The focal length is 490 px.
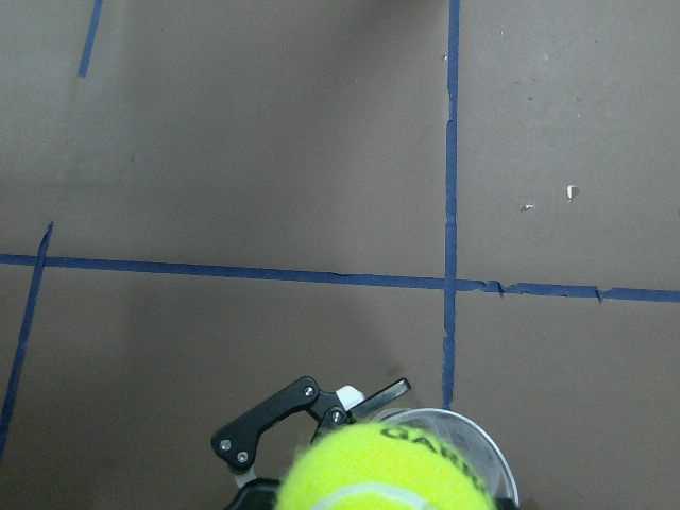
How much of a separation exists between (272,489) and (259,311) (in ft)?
0.77

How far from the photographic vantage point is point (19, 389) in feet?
1.50

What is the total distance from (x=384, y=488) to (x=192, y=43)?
0.51 metres

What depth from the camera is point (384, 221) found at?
46.1 centimetres

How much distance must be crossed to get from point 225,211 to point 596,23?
1.348 ft

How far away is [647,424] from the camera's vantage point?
0.40m

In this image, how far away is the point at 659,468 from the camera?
39.0cm

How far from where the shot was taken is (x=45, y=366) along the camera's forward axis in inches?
18.12

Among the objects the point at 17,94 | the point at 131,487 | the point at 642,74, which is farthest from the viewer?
the point at 17,94

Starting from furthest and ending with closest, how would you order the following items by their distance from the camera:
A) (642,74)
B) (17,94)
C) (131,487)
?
(17,94) > (642,74) > (131,487)

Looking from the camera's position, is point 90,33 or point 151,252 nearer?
point 151,252

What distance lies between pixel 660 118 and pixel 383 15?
0.29 metres

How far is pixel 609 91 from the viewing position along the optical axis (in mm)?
468

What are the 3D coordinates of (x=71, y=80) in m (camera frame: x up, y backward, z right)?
(0.188, -0.532, -0.293)

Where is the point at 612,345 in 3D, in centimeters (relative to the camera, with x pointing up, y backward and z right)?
(-7.8, -41.5, 22.9)

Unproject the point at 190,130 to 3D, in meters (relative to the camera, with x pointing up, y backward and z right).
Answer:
(0.126, -0.503, -0.154)

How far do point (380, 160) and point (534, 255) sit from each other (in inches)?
6.56

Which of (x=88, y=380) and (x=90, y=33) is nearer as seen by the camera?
(x=88, y=380)

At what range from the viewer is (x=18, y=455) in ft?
1.45

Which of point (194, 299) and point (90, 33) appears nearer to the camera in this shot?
point (194, 299)

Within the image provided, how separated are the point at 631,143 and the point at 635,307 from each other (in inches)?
6.00

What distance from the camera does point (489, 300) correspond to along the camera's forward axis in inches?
17.09

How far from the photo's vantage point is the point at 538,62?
18.98 inches
